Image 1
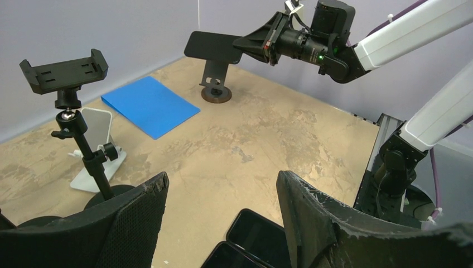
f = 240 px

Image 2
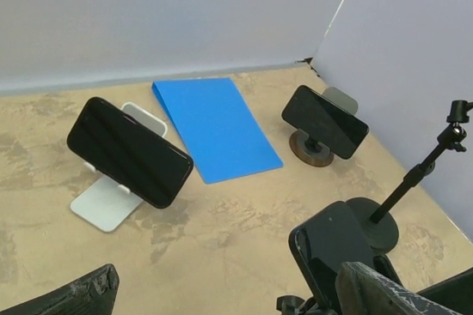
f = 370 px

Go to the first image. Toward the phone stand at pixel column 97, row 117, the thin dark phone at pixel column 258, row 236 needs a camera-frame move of 12 in to the left, 8 in up and 1 in forward.
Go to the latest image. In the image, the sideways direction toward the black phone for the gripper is left.
